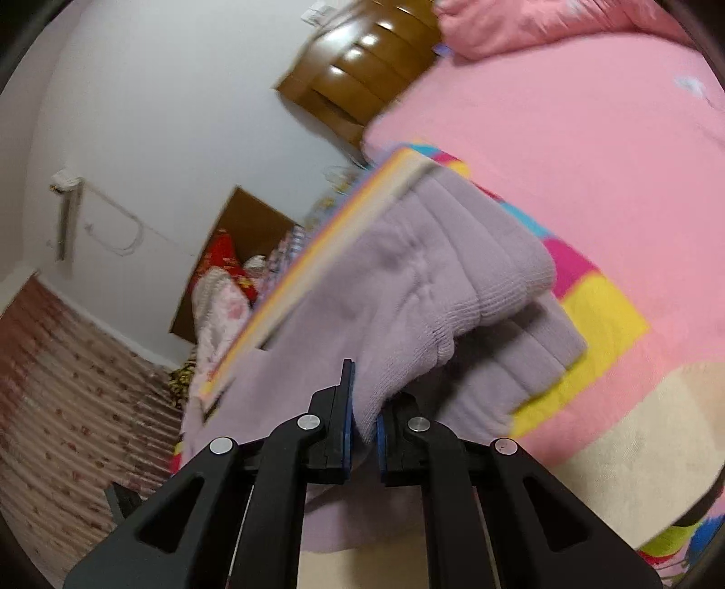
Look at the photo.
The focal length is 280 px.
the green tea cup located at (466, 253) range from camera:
not in the image
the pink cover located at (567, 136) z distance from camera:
237 mm
